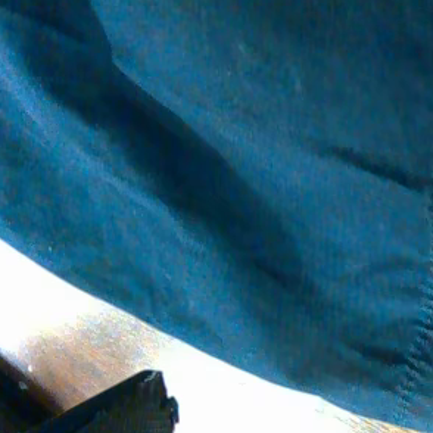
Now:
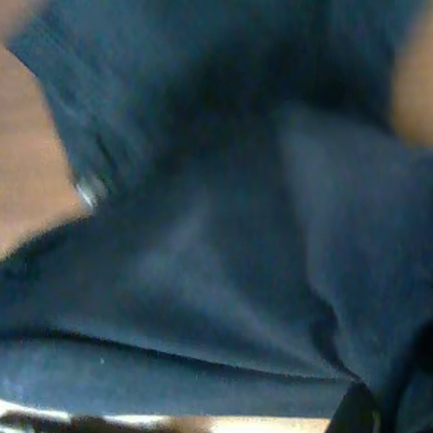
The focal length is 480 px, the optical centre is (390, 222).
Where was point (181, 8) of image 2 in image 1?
out of view
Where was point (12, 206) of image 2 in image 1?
out of view
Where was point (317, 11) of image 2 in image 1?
out of view
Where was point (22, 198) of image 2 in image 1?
out of view
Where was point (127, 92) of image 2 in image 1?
out of view
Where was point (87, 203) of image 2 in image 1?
out of view
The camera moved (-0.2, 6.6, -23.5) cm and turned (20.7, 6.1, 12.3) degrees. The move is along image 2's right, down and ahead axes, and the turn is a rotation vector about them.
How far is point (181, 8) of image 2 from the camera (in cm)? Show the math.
Same point in image 1: out of view, so can't triangulate
Depth by eye: about 41.1 cm
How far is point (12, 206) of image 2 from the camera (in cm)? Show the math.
Same point in image 1: out of view, so can't triangulate
Depth by eye: about 52.8 cm
